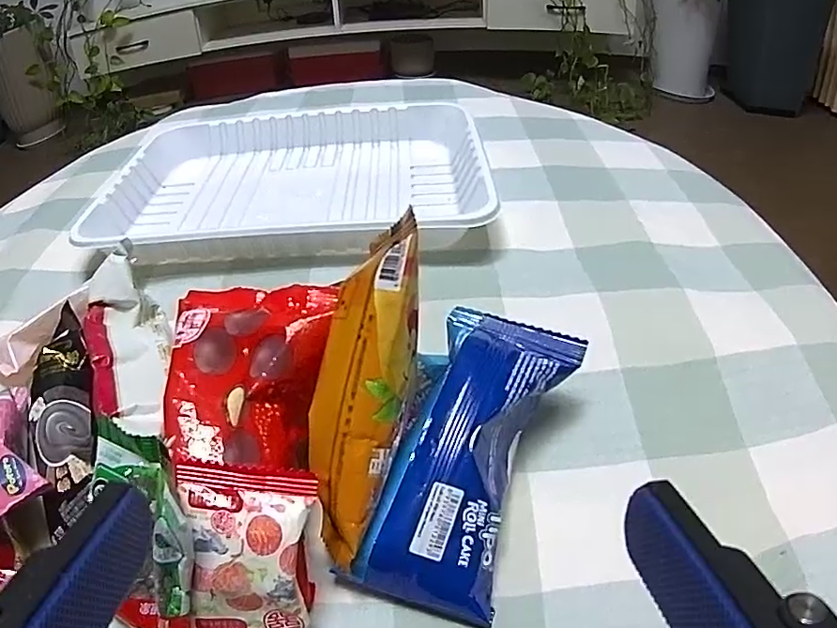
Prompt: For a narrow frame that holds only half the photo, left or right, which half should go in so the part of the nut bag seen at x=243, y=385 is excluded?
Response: right

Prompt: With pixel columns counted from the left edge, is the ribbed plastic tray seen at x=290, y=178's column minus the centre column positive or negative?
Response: negative

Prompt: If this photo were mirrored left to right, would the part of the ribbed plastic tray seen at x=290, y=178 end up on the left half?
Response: no

